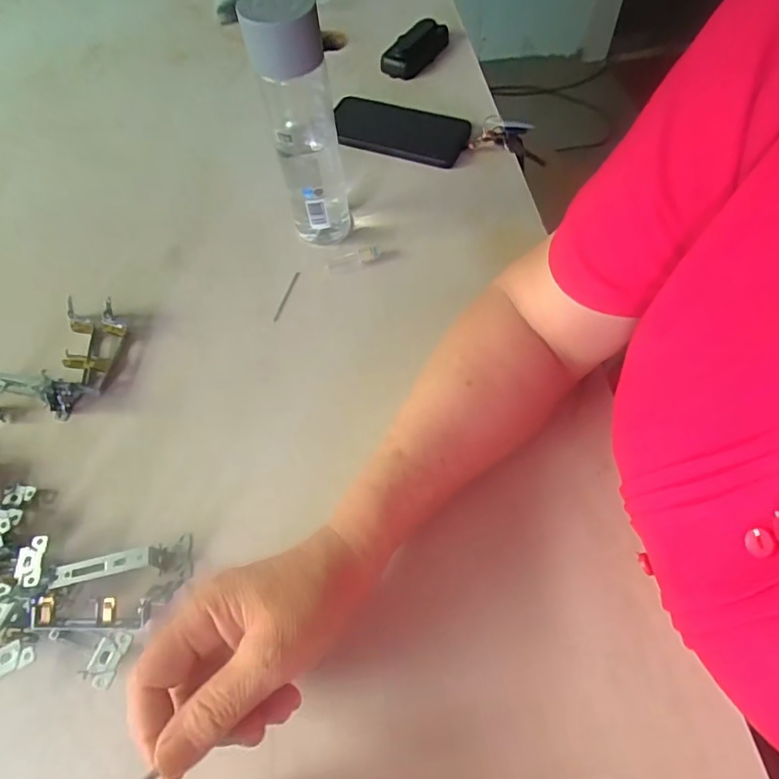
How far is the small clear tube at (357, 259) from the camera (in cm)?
49.1
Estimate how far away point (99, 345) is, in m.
0.424
